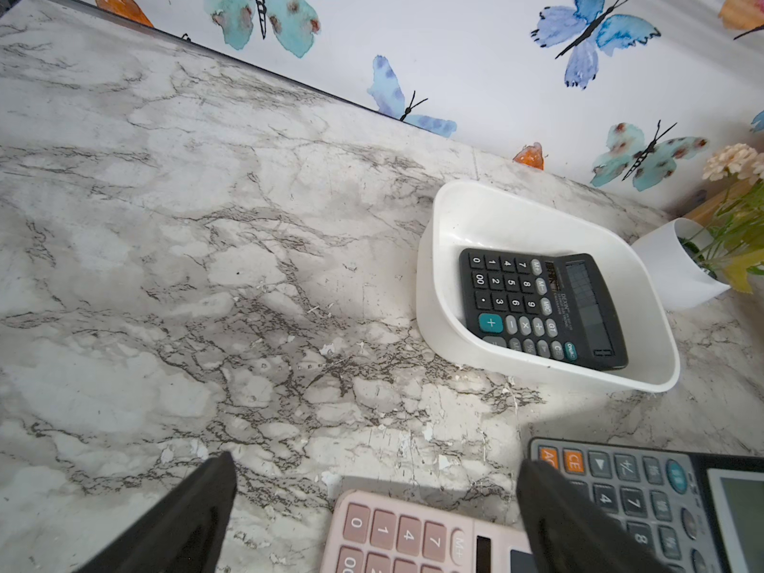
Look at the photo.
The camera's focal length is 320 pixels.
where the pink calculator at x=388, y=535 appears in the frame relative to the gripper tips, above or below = below
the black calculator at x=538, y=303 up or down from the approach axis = down
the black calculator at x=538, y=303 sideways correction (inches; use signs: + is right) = +6.1
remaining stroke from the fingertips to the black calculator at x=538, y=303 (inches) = 8.0
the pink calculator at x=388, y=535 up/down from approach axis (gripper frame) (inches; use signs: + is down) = +5.4
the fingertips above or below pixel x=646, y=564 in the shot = above
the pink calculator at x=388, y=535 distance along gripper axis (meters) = 0.056
